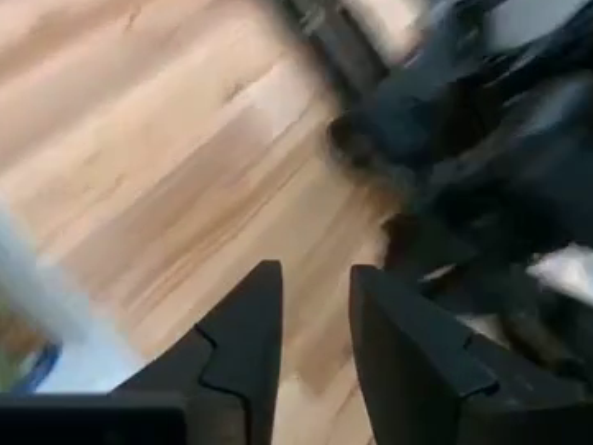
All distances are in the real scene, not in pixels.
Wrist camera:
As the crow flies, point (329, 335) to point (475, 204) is 7.7 inches.
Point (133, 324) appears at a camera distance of 13.0 inches.
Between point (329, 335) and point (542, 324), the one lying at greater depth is point (329, 335).
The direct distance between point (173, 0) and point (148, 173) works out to 5.5 inches.
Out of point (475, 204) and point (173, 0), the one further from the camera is point (173, 0).
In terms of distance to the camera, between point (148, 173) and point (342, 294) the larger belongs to point (342, 294).
